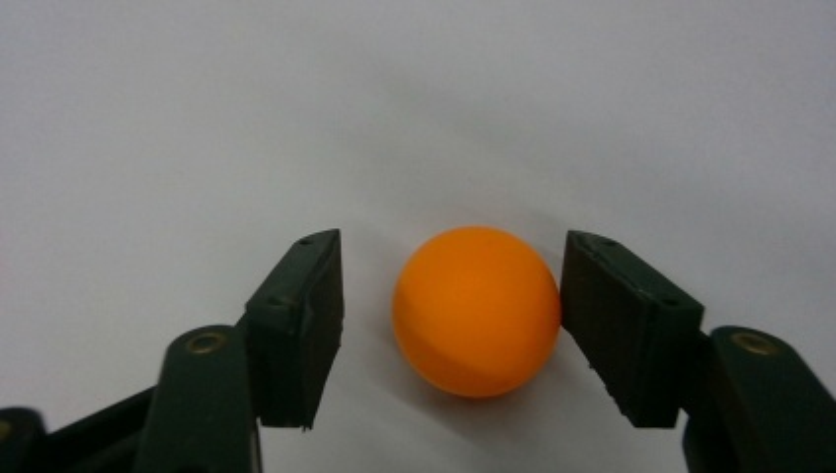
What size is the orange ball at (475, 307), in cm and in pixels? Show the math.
Physical size: about 3.8 cm
Edges: (475, 227), (475, 399)
Size in pixels = 399 - 227 = 172 px
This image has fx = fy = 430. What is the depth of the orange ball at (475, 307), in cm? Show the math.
Distance from the camera = focal length * physical size / size in pixels = 430 * 3.8 / 172 = 9.5 cm
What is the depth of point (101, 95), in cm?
14.4
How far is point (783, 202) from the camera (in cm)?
13.1
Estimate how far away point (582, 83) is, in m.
0.143
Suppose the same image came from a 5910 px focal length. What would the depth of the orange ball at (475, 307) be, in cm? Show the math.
Distance from the camera = focal length * physical size / size in pixels = 5910 * 3.8 / 172 = 130.6 cm
